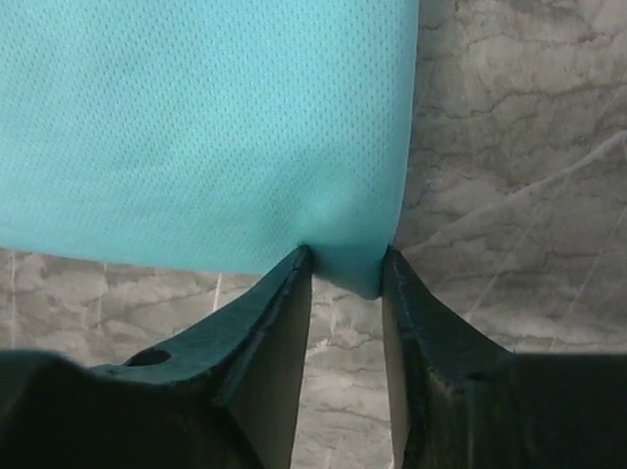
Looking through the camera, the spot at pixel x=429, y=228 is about 0.141 metres away.
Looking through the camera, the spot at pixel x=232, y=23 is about 0.117 metres away.
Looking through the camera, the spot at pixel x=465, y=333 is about 0.088 metres away.
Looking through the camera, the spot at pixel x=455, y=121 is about 0.125 metres away.
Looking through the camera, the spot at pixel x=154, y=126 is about 0.135 metres away.
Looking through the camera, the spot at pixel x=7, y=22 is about 0.130 metres away.
